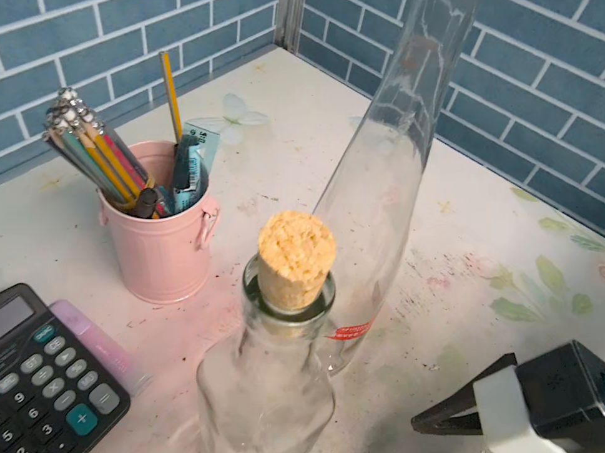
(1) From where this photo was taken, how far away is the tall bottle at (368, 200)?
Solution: 0.244m
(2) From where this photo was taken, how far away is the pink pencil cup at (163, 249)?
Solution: 0.362m
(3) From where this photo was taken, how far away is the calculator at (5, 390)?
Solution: 0.332m
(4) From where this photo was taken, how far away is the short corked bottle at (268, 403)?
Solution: 0.174m
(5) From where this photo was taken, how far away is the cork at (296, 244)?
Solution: 0.117m
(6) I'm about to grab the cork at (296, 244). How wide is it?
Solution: 0.020m
